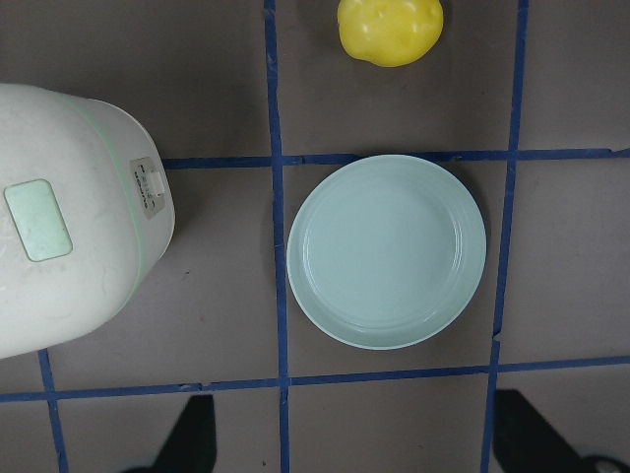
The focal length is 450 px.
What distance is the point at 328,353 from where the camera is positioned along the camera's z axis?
0.50 m

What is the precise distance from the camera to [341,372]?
50.7cm

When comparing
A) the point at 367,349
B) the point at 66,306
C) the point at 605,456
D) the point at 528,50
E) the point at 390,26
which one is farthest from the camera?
the point at 605,456

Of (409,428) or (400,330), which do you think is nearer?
(400,330)

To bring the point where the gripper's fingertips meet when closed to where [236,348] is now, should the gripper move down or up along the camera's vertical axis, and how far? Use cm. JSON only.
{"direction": "down", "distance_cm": 6.3}

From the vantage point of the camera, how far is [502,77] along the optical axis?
0.45 meters

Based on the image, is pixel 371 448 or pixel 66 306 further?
pixel 371 448

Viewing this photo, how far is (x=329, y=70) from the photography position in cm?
42.9

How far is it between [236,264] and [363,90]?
21.4 centimetres

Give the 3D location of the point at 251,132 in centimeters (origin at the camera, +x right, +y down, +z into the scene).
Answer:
(-6.7, -9.7, 43.7)

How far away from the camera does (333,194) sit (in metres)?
0.44

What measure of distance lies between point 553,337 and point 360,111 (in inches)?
13.27

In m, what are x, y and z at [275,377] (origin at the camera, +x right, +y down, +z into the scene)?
(-0.050, 0.159, 0.501)

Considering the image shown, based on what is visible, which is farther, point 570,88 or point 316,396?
point 316,396

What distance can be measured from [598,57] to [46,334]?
0.53 metres

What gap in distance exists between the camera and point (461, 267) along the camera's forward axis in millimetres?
473

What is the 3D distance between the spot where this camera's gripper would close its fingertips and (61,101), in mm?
240

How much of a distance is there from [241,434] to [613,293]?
0.45 metres

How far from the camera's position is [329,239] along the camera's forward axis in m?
0.46

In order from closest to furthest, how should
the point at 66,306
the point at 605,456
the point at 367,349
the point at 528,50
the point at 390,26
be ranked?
the point at 66,306 < the point at 390,26 < the point at 528,50 < the point at 367,349 < the point at 605,456

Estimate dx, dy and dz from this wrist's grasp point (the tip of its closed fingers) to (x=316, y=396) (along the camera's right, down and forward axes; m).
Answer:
(-0.016, 0.123, 0.351)

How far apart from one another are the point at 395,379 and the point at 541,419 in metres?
0.41

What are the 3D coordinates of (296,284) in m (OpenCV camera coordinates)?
(-0.024, 0.051, 0.456)

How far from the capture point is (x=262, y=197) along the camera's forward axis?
453 millimetres

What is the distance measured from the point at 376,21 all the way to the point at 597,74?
0.24 m

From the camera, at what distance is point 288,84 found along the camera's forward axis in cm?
42.9

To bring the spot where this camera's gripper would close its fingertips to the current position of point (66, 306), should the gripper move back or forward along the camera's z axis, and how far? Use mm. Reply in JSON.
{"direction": "forward", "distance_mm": 111}
